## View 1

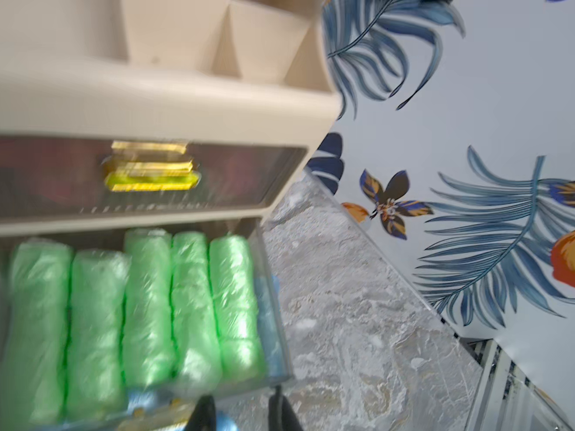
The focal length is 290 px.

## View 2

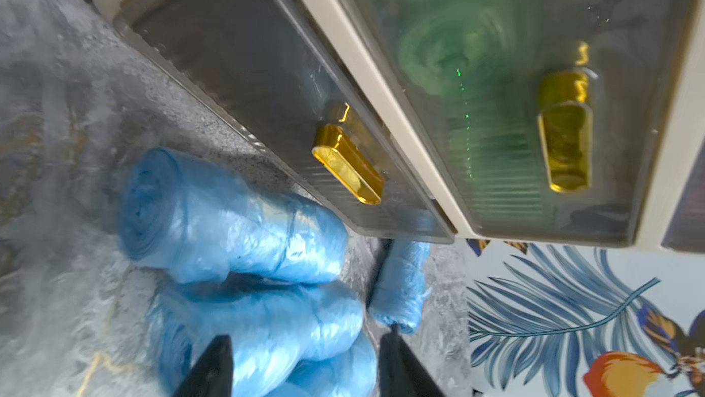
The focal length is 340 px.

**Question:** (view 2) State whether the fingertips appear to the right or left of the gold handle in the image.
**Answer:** left

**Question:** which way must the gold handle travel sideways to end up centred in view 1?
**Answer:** right

